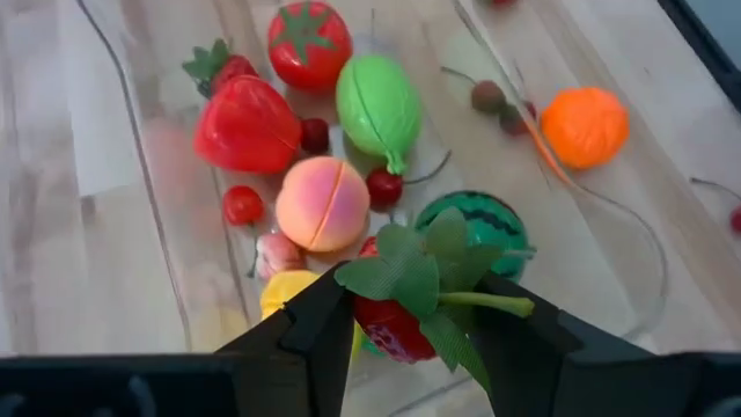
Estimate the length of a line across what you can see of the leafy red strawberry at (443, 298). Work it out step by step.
True size ≈ 3.8 cm
Opposite edges: (388, 354), (494, 248)
Size in pixels = √((494 − 388)² + (354 − 248)²) = 150 px
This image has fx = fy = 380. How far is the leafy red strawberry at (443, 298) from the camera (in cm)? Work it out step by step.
Distance = focal length × true size / size in pixels = 380 × 3.8 / 150 = 9.6 cm
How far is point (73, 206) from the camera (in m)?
0.243
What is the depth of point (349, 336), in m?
0.090
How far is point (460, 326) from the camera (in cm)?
9.0
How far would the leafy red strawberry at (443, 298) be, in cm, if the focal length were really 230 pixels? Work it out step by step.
Distance = focal length × true size / size in pixels = 230 × 3.8 / 150 = 5.8 cm
